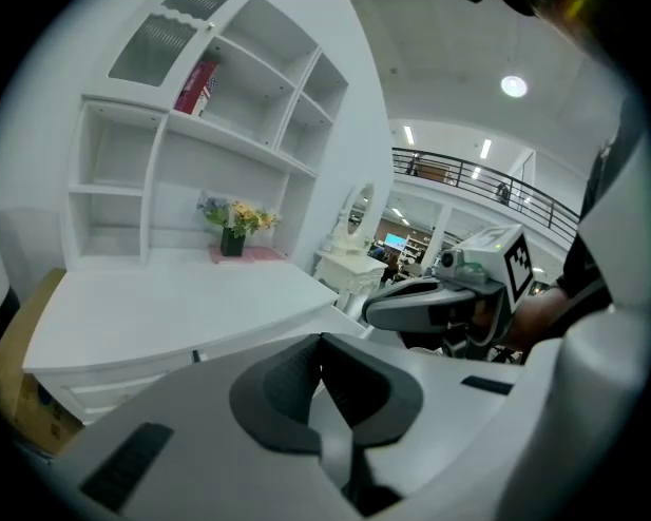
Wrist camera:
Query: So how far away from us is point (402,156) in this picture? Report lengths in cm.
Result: 394
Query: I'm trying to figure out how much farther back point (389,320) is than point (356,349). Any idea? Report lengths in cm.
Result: 5
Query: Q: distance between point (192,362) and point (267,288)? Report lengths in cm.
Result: 36
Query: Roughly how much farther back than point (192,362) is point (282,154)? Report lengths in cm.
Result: 33
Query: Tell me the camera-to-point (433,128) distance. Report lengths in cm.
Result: 324
